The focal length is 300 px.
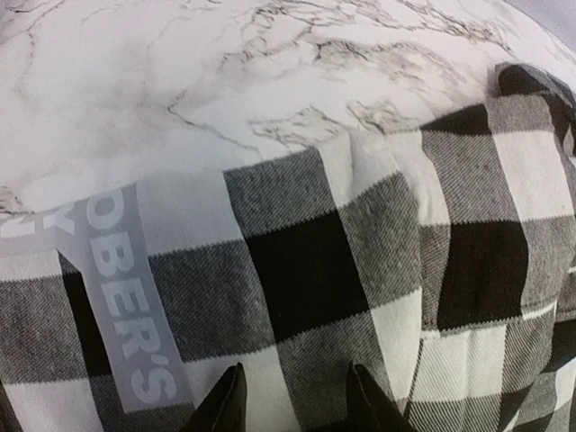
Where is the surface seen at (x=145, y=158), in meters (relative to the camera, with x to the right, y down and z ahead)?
(-0.053, -0.023, 0.099)

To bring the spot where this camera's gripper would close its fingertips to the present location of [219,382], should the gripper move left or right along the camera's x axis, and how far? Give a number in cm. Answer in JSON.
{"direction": "left", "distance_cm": 2.3}

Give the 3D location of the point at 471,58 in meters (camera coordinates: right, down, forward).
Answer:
(0.107, -0.098, 0.143)

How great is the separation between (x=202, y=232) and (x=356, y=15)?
0.128 metres

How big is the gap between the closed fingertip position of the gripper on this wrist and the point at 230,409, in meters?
0.028

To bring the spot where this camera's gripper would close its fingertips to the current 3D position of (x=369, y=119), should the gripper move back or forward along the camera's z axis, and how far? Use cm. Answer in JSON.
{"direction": "forward", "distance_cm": 2.7}

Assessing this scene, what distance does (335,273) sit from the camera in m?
0.103

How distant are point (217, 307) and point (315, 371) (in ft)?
0.135

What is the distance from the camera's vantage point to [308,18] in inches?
4.74

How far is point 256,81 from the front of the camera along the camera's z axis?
0.365 feet

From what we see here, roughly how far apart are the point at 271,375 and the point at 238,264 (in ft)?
0.138

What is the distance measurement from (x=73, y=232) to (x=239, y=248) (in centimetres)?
6.3

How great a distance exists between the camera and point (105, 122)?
9.6cm

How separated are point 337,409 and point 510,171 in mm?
116

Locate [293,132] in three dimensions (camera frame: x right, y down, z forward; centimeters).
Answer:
(0.0, -3.4, 11.2)

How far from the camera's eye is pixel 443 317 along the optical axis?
94 mm

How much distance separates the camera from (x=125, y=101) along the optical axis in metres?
0.099

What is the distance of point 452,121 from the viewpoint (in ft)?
0.364

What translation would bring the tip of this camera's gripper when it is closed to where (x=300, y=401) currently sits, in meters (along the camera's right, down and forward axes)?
(0.001, 0.012, 0.005)

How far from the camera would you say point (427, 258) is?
0.093 metres

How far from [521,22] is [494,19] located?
52 millimetres

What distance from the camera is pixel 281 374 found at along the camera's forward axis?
0.100 meters
